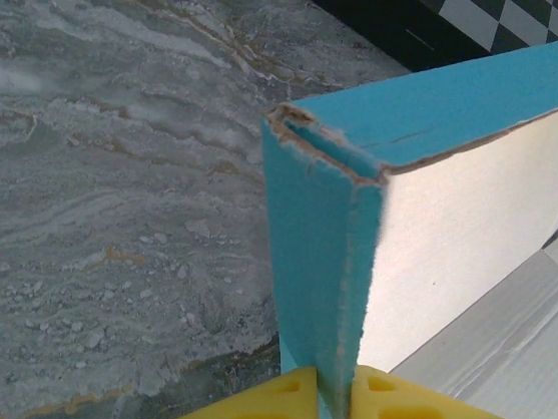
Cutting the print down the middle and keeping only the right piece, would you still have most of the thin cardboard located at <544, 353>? Yes
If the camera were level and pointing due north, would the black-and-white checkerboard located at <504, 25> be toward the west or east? East
